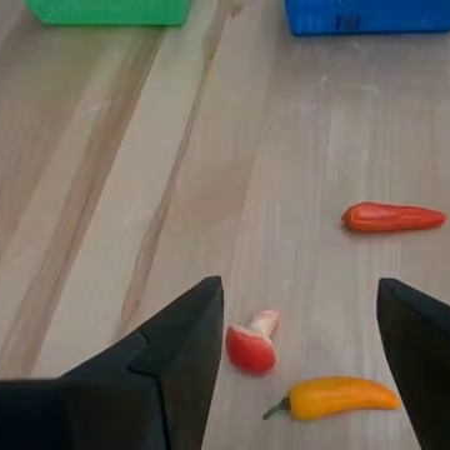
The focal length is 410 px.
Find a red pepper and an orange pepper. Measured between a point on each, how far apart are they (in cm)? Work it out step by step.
Red pepper: pixel (395, 218), depth ≈ 22.6 cm
Orange pepper: pixel (343, 399), depth ≈ 18.2 cm
Offset in the image plane ≈ 9.1 cm
Depth offset = 22.6 - 18.2 = 4.4 cm
Total distance = √(offset in the image plane² + depth offset²) = √(9.1² + 4.4²) = 10.1 cm
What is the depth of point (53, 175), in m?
0.27
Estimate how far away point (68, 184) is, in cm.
26.5
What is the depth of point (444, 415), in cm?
7.3
